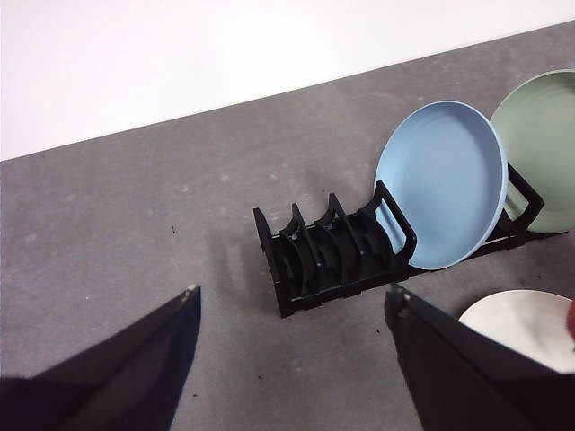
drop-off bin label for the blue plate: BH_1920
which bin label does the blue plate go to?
BH_1920
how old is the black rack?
Can't tell the rack's age from a photo.
Find the distance between the light blue plate located at 439,183 and the pale green plate located at 543,148.
The light blue plate located at 439,183 and the pale green plate located at 543,148 are 5.9 inches apart.
Please tell me the depth of the rack located at 341,252 as seen from the camera.
The camera is separated from the rack located at 341,252 by 21.0 inches.
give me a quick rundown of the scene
A black slotted rack sits on a dark grey surface, with a light blue plate and a pale green plate upright at its right side. An off-white plate lies nearer the camera, with part of something red at the right edge. Two dark gripper fingers show at the bottom.
What is the true 3D distance from the rack located at 341,252 to the point at 11,245?
As the crow flies, the rack located at 341,252 to the point at 11,245 is 19.5 inches.
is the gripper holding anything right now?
No, nothing between the fingers
